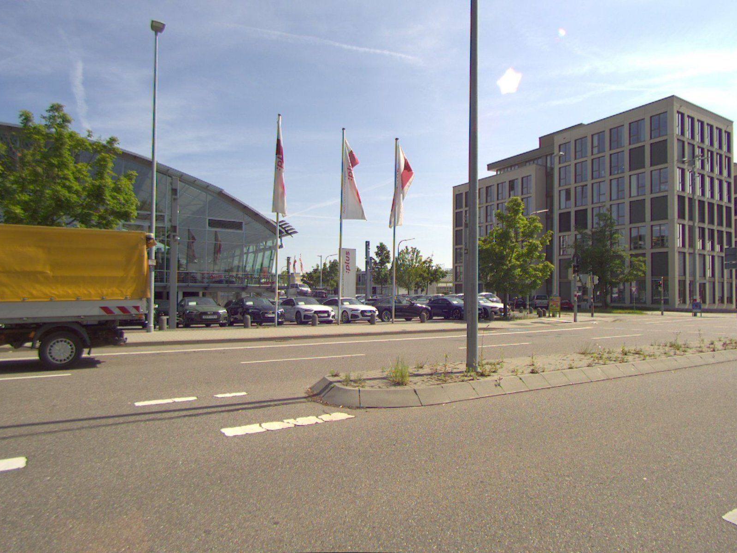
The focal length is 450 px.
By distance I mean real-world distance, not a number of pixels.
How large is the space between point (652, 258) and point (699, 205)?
1099 centimetres

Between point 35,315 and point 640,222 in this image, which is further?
point 640,222

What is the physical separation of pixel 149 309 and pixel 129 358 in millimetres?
1041

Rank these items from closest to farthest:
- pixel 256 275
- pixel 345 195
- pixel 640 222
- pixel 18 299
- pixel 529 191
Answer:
pixel 18 299 → pixel 345 195 → pixel 256 275 → pixel 640 222 → pixel 529 191

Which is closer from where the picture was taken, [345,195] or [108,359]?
[108,359]

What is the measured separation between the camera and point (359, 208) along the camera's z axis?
21156 millimetres

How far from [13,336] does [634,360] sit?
1141 centimetres

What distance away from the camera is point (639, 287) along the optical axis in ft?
207

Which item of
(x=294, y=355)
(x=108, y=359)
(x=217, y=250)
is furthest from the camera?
(x=217, y=250)

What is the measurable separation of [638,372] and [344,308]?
54.7 ft

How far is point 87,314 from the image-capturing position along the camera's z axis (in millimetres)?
8303

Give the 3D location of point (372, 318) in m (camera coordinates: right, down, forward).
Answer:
(0.18, 1.85, 20.60)

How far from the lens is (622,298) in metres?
64.4

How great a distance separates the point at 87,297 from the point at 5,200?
6887mm

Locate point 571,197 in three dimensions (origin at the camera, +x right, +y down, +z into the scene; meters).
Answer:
(31.23, -11.75, 71.33)

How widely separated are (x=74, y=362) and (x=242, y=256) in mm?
28906

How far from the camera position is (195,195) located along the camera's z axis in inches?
1476

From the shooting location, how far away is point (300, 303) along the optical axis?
22.1m

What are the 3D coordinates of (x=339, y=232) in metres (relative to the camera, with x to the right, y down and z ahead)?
(-1.35, -1.94, 20.76)

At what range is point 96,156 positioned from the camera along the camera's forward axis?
1466cm

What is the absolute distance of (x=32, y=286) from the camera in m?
7.79

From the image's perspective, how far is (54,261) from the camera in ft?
26.2
